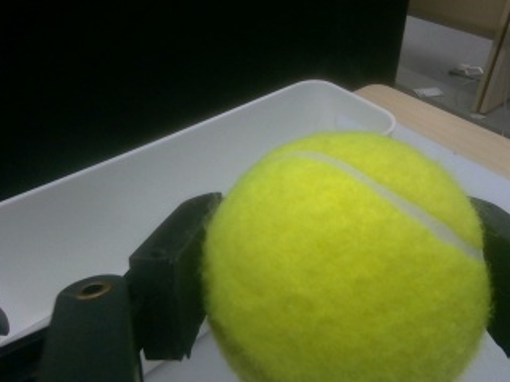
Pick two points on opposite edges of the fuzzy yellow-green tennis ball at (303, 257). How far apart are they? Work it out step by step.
Physical size ≈ 5.8 cm
Edges: (204, 257), (480, 257)
Size in pixels = 480 − 204 = 276 px
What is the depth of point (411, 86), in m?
1.868
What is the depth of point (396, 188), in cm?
6.8
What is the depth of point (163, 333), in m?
0.069
